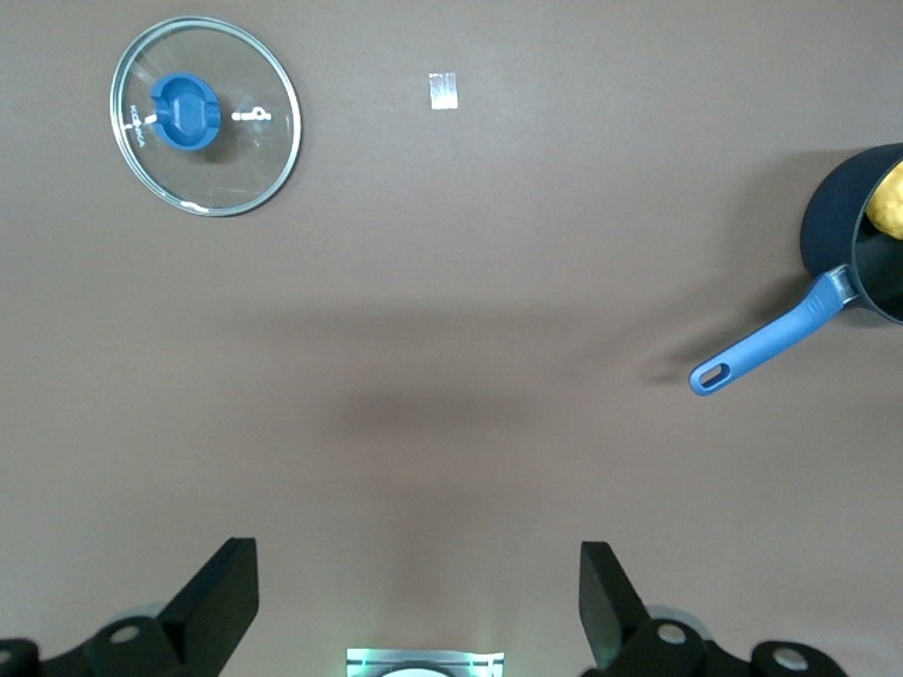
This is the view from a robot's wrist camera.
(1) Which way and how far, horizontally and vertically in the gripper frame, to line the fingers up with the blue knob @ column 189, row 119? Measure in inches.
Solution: left: 8 inches and up: 9 inches
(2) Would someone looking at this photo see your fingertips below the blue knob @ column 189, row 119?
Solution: yes
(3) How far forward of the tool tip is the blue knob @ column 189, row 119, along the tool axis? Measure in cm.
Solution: about 32 centimeters
